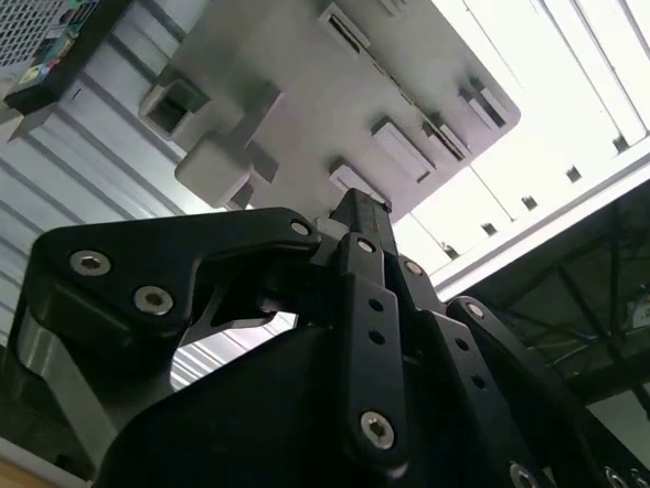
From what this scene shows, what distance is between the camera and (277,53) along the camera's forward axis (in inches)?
12.14

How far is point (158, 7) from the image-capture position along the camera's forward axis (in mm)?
303

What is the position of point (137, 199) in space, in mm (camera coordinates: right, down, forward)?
(-166, -40, 389)

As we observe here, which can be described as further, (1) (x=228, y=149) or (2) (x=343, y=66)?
(2) (x=343, y=66)

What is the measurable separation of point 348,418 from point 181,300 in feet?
0.117

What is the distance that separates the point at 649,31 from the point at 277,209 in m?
0.325

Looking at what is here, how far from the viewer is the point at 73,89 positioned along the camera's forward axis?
1.106 feet

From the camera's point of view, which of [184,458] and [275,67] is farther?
[275,67]

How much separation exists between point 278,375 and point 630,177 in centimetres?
38.1

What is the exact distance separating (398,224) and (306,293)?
284 mm

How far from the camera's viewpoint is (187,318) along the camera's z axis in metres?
0.076

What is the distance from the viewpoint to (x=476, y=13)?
0.294m

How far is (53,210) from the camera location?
39.8 centimetres

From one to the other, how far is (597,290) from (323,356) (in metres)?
1.523

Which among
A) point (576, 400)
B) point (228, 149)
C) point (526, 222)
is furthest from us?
point (526, 222)

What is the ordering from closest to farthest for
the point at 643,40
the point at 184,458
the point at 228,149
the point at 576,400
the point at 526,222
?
the point at 184,458
the point at 576,400
the point at 228,149
the point at 643,40
the point at 526,222

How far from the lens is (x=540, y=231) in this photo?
383 mm

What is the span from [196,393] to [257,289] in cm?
4.5

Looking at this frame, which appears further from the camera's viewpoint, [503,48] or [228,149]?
[503,48]

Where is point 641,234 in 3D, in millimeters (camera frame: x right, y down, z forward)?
(919, -27, 1241)

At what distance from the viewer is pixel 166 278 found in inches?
3.21

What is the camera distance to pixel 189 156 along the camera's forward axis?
0.210 m

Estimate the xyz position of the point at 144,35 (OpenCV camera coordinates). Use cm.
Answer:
(-13.1, -15.1, 31.4)
